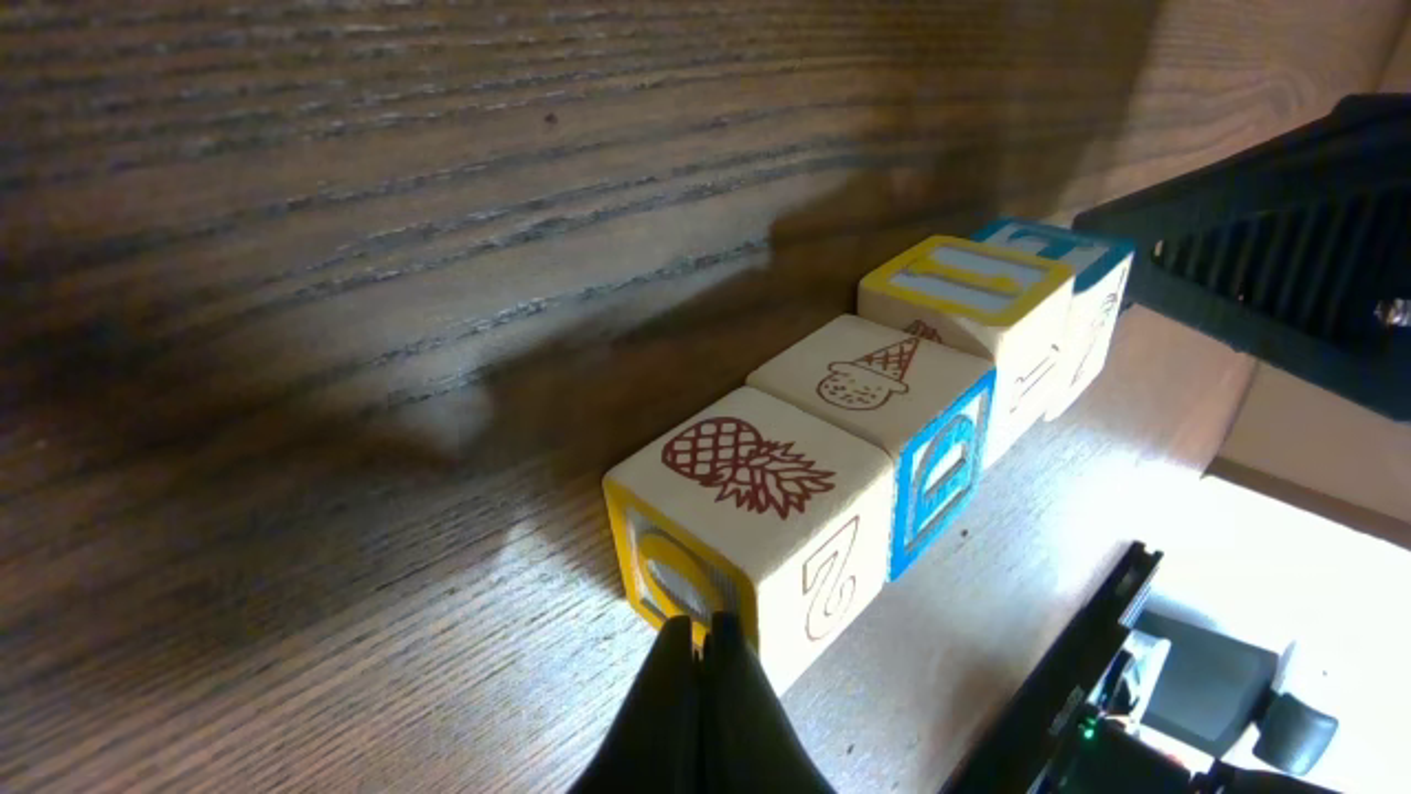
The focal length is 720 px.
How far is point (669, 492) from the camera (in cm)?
9.9
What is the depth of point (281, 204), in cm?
6.4
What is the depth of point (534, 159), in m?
0.08
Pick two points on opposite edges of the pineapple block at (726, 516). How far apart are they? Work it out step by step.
Physical span ≈ 4.3 cm
Opposite edges: (625, 463), (874, 594)
Span in the image = √((874 − 625)² + (594 − 463)²) = 281 px
